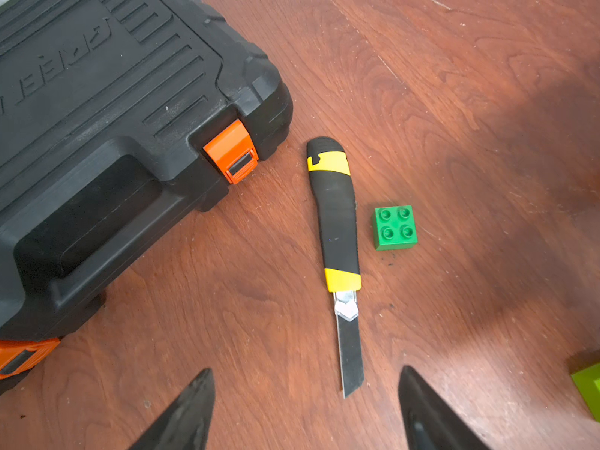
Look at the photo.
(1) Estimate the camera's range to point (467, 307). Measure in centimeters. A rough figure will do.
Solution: approx. 21 cm
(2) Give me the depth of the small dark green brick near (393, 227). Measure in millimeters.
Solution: approx. 215 mm
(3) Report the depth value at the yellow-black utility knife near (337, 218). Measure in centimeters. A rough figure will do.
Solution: approx. 23 cm
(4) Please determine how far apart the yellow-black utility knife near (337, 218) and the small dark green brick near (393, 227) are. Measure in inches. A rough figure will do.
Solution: approx. 2 in
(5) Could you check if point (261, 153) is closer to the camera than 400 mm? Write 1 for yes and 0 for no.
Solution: 1
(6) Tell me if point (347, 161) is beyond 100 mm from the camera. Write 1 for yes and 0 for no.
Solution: 1
